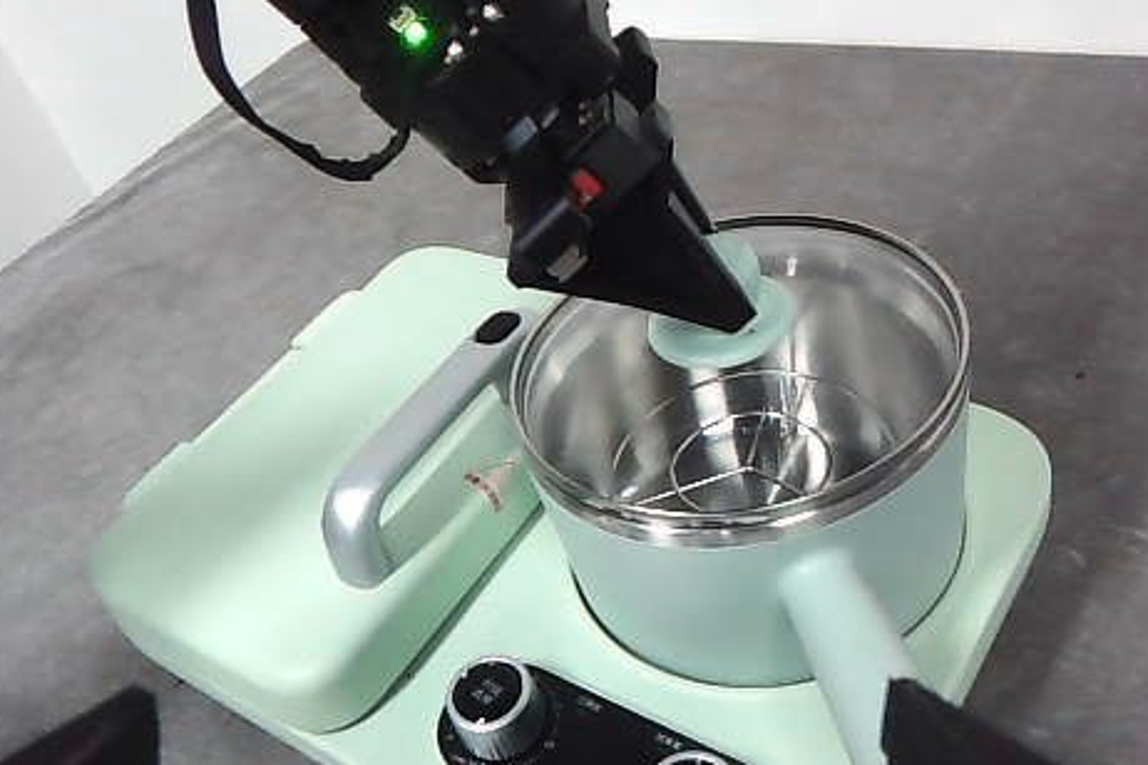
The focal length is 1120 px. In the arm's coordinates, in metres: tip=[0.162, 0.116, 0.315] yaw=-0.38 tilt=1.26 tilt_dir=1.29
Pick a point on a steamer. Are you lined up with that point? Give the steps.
Steamer: at (699, 579)
Spot straight below the gripper: below the picture
Error right in the picture ≈ 0.007 m
Error up in the picture ≈ 0.173 m
Picture right, in the arm's axes = (cos(yaw), sin(yaw)) = (cos(-0.38), sin(-0.38)) = (0.929, -0.371)
Picture up, in the arm's axes = (-sin(yaw), cos(yaw)) = (0.371, 0.929)
Move = error right · picture right + error up · picture up = 0.007 · (0.929, -0.371) + 0.173 · (0.371, 0.929) = (0.071, 0.158) m
Target = tip + move = (0.162, 0.116) + (0.071, 0.158) = (0.233, 0.274) m
Length of the move = √(0.071² + 0.158²) = 0.173 m
Lined up (within 0.02 m)? 0.173 ≥ 0.02, so no
